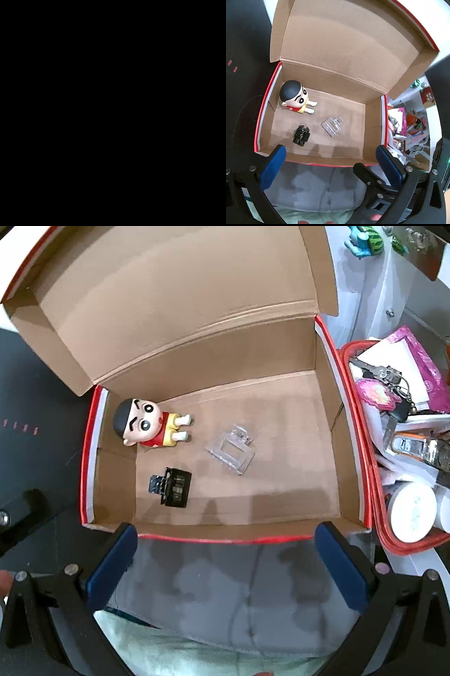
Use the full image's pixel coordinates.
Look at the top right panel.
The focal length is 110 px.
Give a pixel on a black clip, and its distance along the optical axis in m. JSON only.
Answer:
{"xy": [301, 136], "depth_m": 0.238}

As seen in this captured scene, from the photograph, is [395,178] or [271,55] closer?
[395,178]

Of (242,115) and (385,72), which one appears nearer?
(242,115)

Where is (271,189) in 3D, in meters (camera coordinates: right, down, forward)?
(-0.178, 0.211, 0.186)

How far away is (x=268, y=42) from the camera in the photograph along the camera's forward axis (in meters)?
0.167

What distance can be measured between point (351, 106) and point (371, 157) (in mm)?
188

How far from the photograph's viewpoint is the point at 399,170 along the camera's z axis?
0.064 m

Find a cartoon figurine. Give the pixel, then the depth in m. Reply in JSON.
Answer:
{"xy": [296, 99], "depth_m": 0.227}

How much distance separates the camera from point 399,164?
0.231 feet

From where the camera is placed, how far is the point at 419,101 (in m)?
0.421

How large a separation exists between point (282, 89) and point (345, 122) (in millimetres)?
218

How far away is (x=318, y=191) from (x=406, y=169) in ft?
0.915

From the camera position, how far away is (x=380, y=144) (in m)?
0.283

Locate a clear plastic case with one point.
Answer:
(332, 126)

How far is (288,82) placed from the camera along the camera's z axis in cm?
22.2

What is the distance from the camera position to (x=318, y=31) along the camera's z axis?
0.160 metres

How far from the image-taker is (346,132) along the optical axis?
33.9cm

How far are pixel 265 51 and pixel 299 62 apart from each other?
90mm

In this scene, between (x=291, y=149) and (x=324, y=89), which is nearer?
(x=291, y=149)

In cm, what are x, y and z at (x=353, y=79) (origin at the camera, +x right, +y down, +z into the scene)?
(4.0, -8.3, 26.3)
